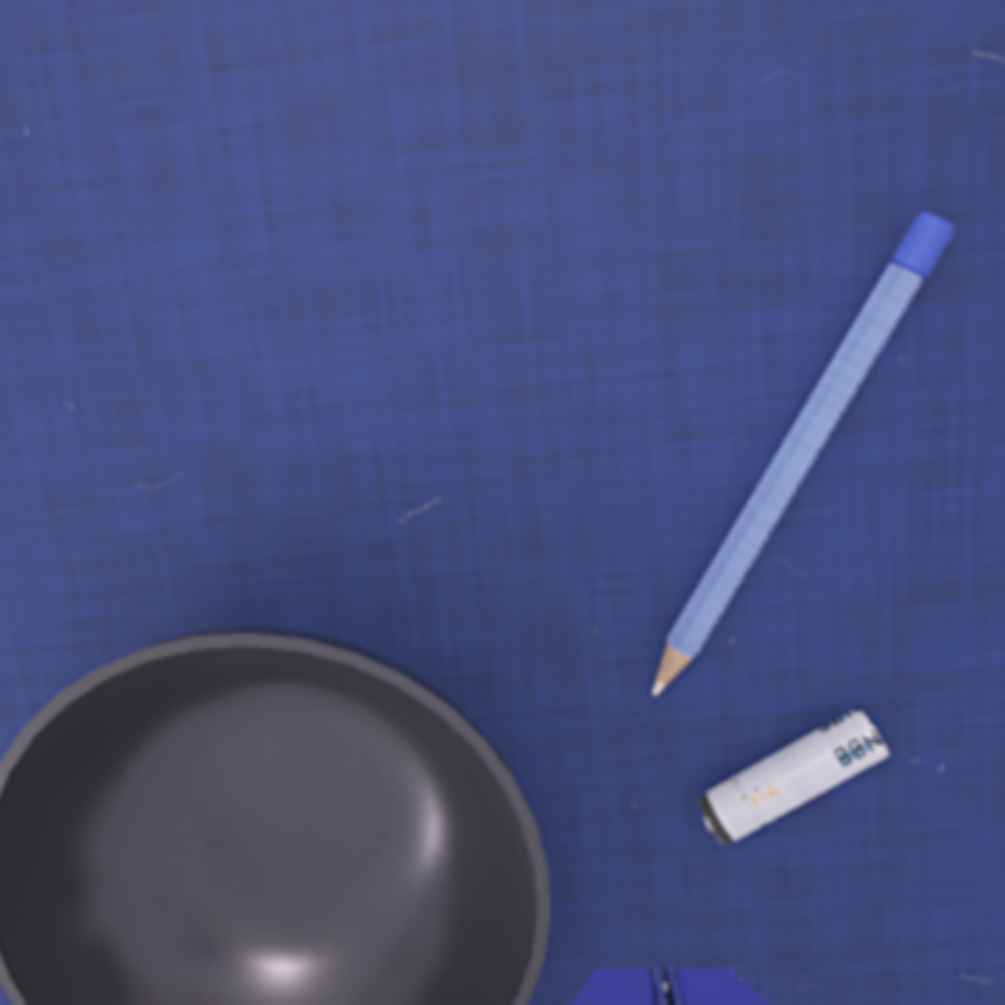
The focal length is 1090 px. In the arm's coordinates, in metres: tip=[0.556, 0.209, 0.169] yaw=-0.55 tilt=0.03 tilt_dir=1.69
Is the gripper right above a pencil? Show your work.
Pencil: at (805, 439)
Where the gripper would land: (563, 530)
Gap right in the picture ≈ 0.059 m
Gap up in the picture ≈ 0.026 m
Picture right, in the arm's axes = (cos(yaw), sin(yaw)) = (cos(-0.55), sin(-0.55)) = (0.853, -0.523)
Picture up, in the arm's axes = (-sin(yaw), cos(yaw)) = (0.523, 0.853)
Move = gap right × picture right + gap up × picture up = 0.059 × (0.853, -0.523) + 0.026 × (0.523, 0.853) = (0.064, -0.009) m
New position = tip + move = (0.556, 0.209) + (0.064, -0.009) = (0.620, 0.200) m
Length of the move = √(0.064² + (-0.009)²) = 0.065 m
Lined up (within 0.02 m)? 0.065 ≥ 0.02, so no
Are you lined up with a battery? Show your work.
Battery: at (791, 777)
Where the gripper would land: (563, 530)
Gap right in the picture ≈ 0.060 m
Gap up in the picture ≈ -0.064 m
Picture right, in the arm's axes = (cos(yaw), sin(yaw)) = (cos(-0.55), sin(-0.55)) = (0.853, -0.523)
Picture up, in the arm's axes = (-sin(yaw), cos(yaw)) = (0.523, 0.853)
Move = gap right × picture right + gap up × picture up = 0.060 × (0.853, -0.523) + (-0.064) × (0.523, 0.853) = (0.018, -0.086) m
New position = tip + move = (0.556, 0.209) + (0.018, -0.086) = (0.574, 0.123) m
Length of the move = √(0.018² + (-0.086)²) = 0.088 m
Lined up (within 0.02 m)? 0.088 ≥ 0.02, so no
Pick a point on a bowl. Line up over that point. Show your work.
Bowl: at (258, 836)
Where the gripper would land: (563, 530)
Gap right in the picture ≈ -0.084 m
Gap up in the picture ≈ -0.088 m
Picture right, in the arm's axes = (cos(yaw), sin(yaw)) = (cos(-0.55), sin(-0.55)) = (0.853, -0.523)
Picture up, in the arm's axes = (-sin(yaw), cos(yaw)) = (0.523, 0.853)
Move = gap right × picture right + gap up × picture up = -0.084 × (0.853, -0.523) + (-0.088) × (0.523, 0.853) = (-0.118, -0.031) m
New position = tip + move = (0.556, 0.209) + (-0.118, -0.031) = (0.438, 0.178) m
Length of the move = √((-0.118)² + (-0.031)²) = 0.122 m
Lined up already (within 0.02 m)? 0.122 ≥ 0.02, so no
